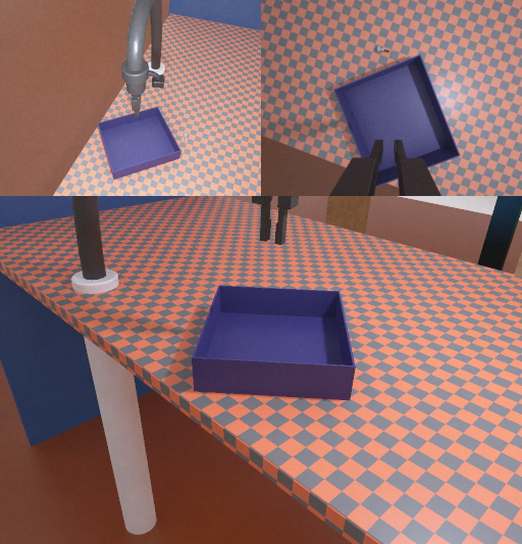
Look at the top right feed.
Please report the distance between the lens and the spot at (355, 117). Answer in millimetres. Estimated at 316 mm.
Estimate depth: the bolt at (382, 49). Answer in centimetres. I'd say 30 cm.
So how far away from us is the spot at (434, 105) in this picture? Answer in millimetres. The camera is 291 mm from the spot at (434, 105).
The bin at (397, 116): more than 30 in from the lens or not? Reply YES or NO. NO
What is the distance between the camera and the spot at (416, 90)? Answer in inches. 12 in.
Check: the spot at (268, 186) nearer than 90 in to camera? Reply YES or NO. YES
